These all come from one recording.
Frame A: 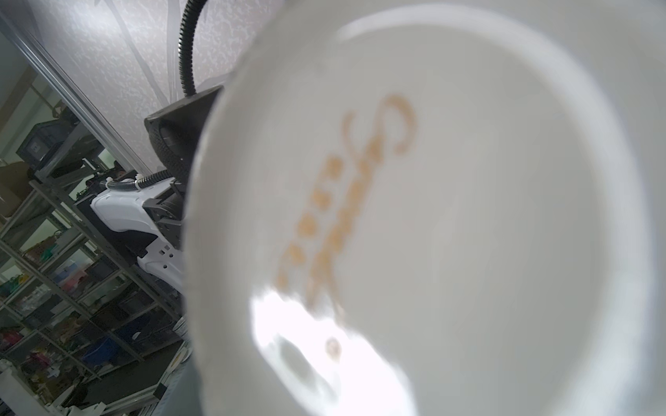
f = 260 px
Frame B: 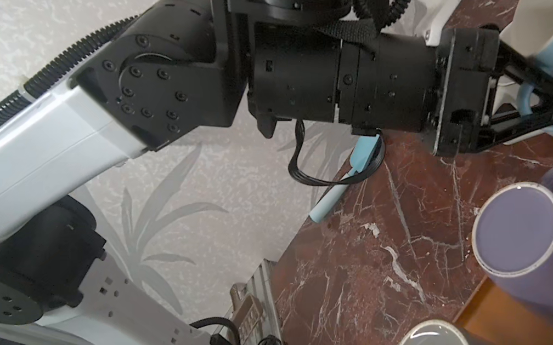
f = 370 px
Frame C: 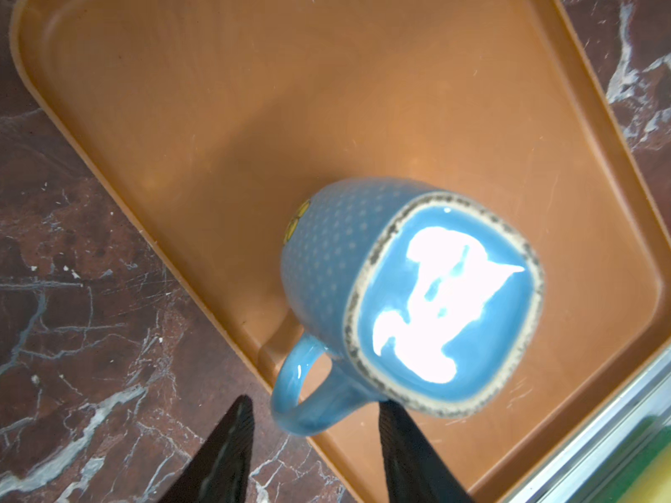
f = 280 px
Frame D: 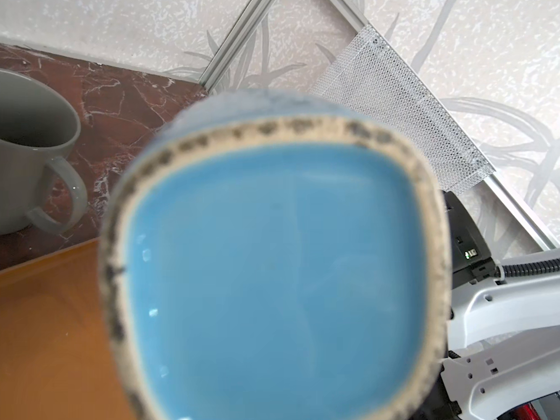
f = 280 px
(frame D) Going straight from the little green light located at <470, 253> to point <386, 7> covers 0.58 m.
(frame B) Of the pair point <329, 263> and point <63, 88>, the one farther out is point <329, 263>.
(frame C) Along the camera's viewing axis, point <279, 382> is 0.12 m out.
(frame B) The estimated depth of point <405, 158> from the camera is 0.57 m.
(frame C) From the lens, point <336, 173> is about 0.17 m away.
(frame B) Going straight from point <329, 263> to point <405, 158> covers 0.21 m.
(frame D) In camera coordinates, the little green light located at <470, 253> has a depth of 0.22 m.
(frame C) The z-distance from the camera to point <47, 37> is 0.13 m.
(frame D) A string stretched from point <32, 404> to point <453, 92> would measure 0.76 m.
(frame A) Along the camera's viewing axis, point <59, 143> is 1.90 m out.
